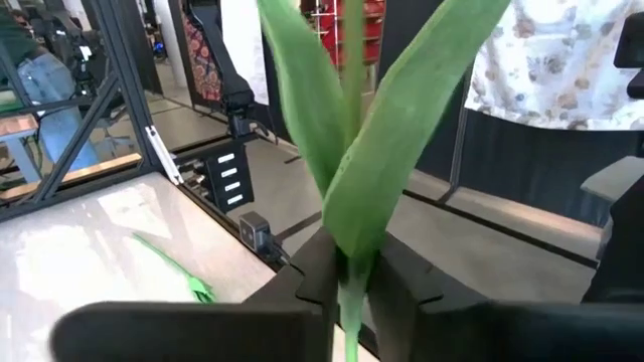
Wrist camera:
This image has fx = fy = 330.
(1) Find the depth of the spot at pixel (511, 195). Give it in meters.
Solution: 2.009 m
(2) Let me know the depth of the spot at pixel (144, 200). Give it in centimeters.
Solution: 65.3 cm
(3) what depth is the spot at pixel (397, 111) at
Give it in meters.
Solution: 0.071 m
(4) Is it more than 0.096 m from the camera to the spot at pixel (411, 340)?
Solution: No
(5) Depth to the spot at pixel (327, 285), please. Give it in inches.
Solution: 2.6 in
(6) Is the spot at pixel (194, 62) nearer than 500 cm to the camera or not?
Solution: Yes
